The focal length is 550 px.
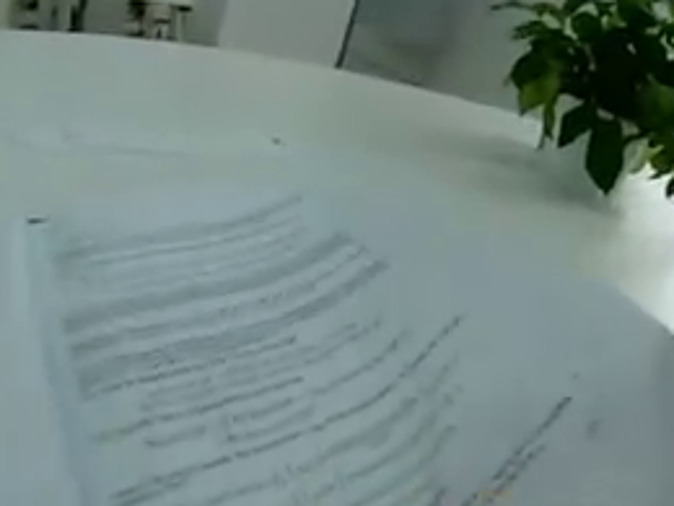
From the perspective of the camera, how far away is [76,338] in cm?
19.5

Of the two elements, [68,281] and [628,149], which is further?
[628,149]

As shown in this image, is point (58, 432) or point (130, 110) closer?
point (58, 432)

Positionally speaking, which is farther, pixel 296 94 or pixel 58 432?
pixel 296 94

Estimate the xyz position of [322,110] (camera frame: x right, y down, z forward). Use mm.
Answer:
(-20, -191, 714)

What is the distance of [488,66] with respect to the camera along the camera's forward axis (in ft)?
9.221

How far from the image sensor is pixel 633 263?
52.1cm

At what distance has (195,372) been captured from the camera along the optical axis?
200 mm

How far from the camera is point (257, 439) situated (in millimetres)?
178

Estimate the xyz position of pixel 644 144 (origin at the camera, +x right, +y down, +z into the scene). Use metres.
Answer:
(0.461, -0.169, 0.720)

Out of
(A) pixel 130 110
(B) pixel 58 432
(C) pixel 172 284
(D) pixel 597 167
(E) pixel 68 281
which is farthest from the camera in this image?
(D) pixel 597 167

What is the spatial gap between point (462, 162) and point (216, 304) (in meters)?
0.499

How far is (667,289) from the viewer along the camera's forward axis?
0.478 metres

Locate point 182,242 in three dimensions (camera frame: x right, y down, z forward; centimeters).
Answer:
(-8.2, -0.6, 28.3)

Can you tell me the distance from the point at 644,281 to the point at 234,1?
2535 mm

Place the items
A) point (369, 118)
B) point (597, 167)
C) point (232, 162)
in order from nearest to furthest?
point (232, 162) < point (597, 167) < point (369, 118)

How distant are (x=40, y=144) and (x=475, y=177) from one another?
462mm

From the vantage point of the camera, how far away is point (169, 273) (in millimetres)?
254

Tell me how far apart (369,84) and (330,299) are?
2.870ft

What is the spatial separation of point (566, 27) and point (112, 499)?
845mm

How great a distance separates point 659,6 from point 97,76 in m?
0.811

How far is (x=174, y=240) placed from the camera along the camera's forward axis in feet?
0.926

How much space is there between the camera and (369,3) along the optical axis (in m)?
3.417
